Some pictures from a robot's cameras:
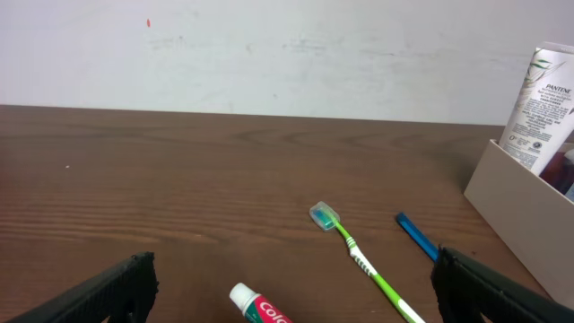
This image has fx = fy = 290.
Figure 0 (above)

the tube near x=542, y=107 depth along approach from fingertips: 24 cm
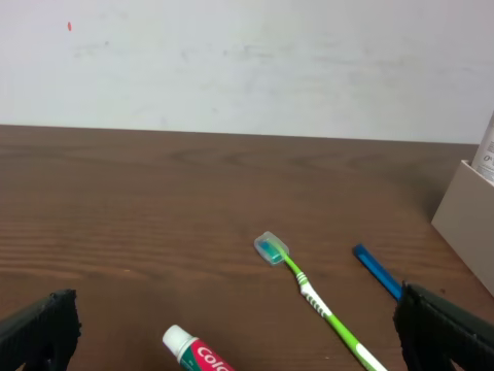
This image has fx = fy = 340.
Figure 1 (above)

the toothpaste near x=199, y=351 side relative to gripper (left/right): left
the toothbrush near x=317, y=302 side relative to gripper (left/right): right
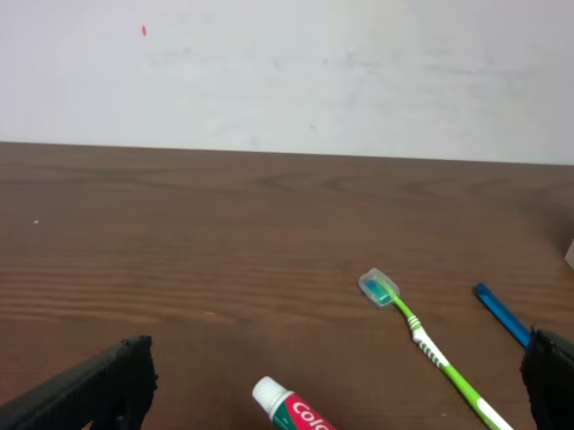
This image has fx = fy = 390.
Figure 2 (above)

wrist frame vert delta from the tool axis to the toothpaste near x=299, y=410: down 13 cm
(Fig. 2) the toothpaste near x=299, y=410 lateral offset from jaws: left 2 cm
